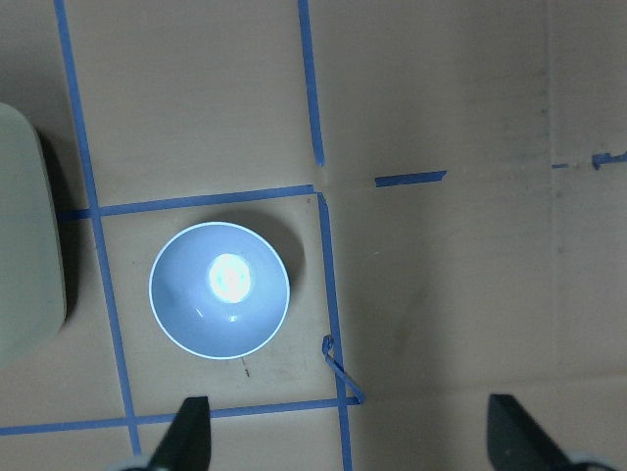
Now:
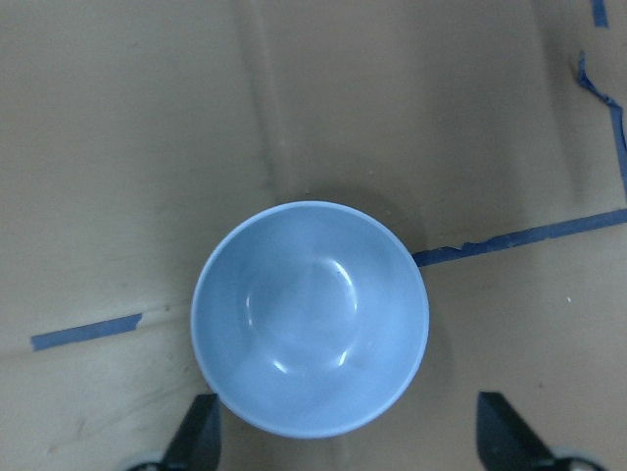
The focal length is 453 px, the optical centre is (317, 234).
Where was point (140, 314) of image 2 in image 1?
[445, 171]
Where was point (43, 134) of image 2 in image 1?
[403, 43]
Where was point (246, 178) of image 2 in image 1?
[530, 87]
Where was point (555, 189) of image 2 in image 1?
out of view
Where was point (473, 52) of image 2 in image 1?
out of view
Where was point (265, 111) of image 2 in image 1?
[551, 41]
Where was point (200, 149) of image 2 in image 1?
[503, 63]
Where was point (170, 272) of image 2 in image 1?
[469, 145]
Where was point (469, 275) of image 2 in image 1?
out of view
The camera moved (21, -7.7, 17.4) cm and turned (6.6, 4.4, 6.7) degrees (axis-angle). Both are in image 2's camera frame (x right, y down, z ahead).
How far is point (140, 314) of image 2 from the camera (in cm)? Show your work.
Same point in image 1: (445, 171)
Lens distortion: small
With the camera's turn undone = (445, 171) rotated by (-6.6, -4.4, -6.7) degrees = (402, 212)
Parallax in x = 402 - 140 = 262 px
Pixels from centre = 402 - 317 = 85 px
Depth = (focal length * move right - pixels from centre * move ahead) / parallax = (453 * 21 - 85 * 17.4) / 262 = (9513 - 1479) / 262 = 8034 / 262 = 30.7 cm
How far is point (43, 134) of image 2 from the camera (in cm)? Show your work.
Same point in image 1: (403, 43)
Lens distortion: small
With the camera's turn undone = (403, 43) rotated by (-6.6, -4.4, -6.7) degrees = (346, 97)
Parallax in x = 346 - 43 = 303 px
Pixels from centre = 346 - 317 = 29 px
Depth = (focal length * move right - pixels from centre * move ahead) / parallax = (453 * 21 - 29 * 17.4) / 303 = (9513 - 504.6) / 303 = 9008.4 / 303 = 29.7 cm
